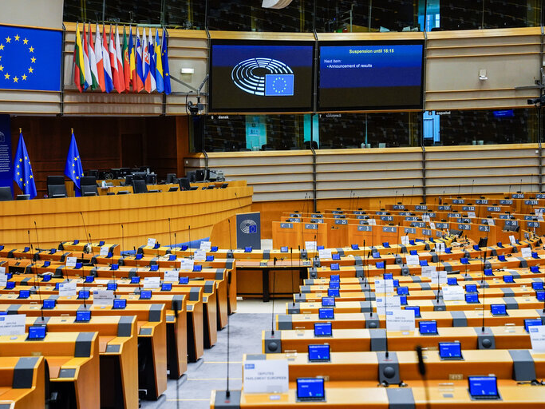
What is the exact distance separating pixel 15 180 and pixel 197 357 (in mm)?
11160

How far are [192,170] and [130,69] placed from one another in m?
4.36

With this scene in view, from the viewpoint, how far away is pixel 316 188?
24.6m

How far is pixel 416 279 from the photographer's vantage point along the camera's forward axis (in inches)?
419

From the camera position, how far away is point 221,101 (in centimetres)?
2310

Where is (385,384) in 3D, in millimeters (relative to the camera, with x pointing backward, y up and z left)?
(-5475, -1467, -924)

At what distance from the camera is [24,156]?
60.2 ft

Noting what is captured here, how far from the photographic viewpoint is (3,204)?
15612mm

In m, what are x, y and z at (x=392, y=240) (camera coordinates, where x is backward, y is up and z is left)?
(-17.28, -0.93, -3.10)

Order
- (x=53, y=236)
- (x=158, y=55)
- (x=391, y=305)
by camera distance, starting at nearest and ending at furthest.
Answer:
(x=391, y=305) → (x=53, y=236) → (x=158, y=55)

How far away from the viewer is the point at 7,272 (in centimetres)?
1269

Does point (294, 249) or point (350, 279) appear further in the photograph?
point (294, 249)

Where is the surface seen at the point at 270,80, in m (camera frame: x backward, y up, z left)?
(-23.49, 4.35, 0.06)

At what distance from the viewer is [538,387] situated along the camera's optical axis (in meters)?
5.02

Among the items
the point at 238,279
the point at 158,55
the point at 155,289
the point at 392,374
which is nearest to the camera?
the point at 392,374

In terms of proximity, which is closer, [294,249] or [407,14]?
[294,249]

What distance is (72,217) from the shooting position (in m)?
16.6

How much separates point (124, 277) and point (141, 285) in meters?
1.35

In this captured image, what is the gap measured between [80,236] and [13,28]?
698cm

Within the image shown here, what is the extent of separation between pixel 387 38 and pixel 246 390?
20862 mm

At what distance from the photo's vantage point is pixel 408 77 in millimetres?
24048

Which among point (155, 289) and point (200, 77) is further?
point (200, 77)

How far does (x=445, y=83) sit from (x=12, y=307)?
19771mm
